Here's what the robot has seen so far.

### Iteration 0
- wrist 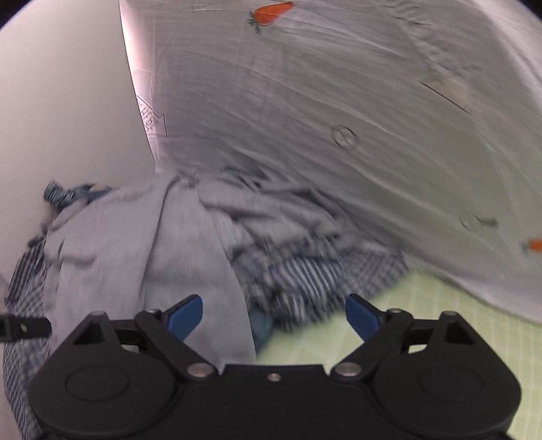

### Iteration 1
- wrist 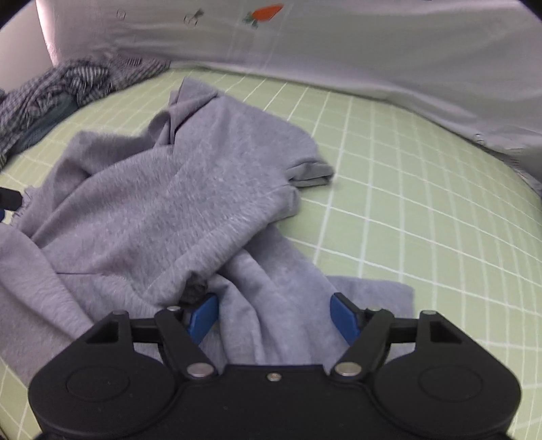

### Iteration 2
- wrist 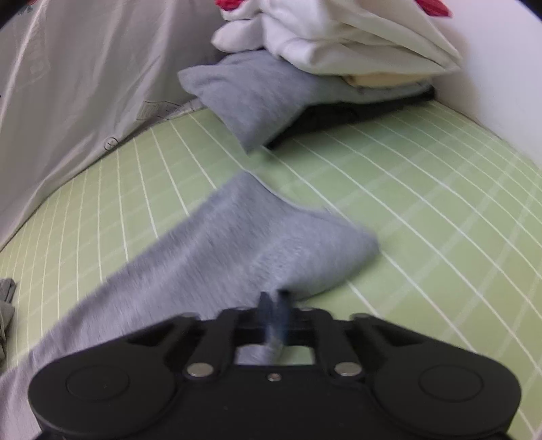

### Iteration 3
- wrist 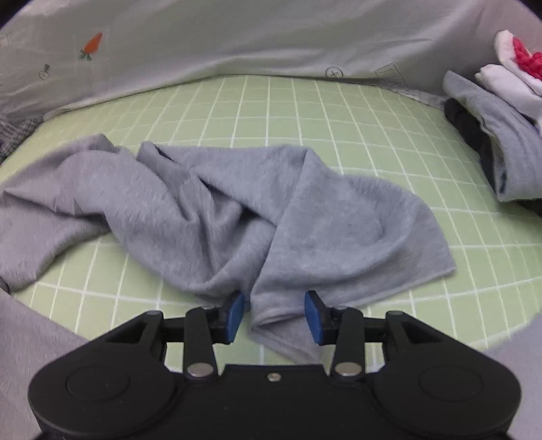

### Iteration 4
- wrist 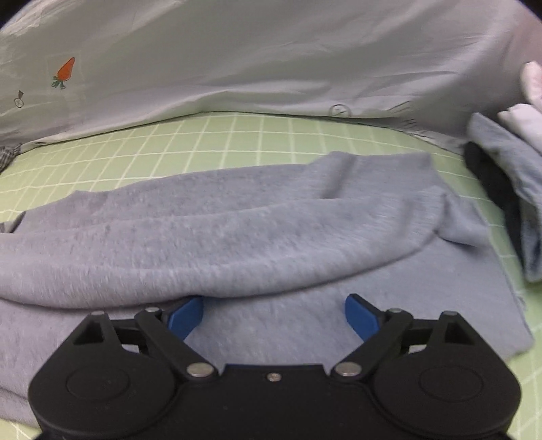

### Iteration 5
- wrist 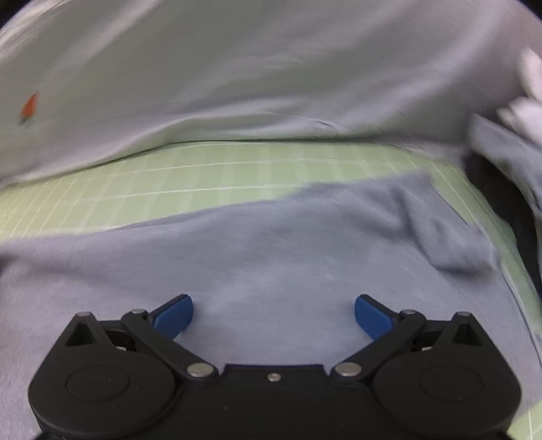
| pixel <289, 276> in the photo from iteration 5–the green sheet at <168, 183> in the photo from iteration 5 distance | 0.191 m |
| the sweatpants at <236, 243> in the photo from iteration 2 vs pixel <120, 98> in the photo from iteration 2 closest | the sweatpants at <236, 243> in the photo from iteration 2 |
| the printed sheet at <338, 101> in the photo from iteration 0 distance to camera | 0.234 m |
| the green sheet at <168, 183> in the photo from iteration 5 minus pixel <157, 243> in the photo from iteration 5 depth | 0.105 m |
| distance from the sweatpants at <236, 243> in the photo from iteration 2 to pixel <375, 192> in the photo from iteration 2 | 0.131 m |
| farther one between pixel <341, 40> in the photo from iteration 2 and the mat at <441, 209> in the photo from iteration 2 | the mat at <441, 209> in the photo from iteration 2 |
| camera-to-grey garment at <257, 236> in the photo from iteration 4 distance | 0.181 m |
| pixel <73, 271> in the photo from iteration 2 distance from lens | 0.218 m |
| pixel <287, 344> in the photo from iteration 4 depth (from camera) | 0.141 m |
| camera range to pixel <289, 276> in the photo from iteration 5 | 0.154 m |
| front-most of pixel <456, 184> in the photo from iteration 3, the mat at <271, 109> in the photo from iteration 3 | pixel <456, 184> in the photo from iteration 3 |
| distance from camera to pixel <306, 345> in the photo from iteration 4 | 0.141 m |
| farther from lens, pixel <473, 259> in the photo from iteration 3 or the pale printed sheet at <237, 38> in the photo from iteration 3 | the pale printed sheet at <237, 38> in the photo from iteration 3 |
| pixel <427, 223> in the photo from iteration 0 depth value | 0.266 m |
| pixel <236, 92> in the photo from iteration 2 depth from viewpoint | 0.211 m |
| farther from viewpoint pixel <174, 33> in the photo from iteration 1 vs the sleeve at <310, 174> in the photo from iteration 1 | pixel <174, 33> in the photo from iteration 1 |
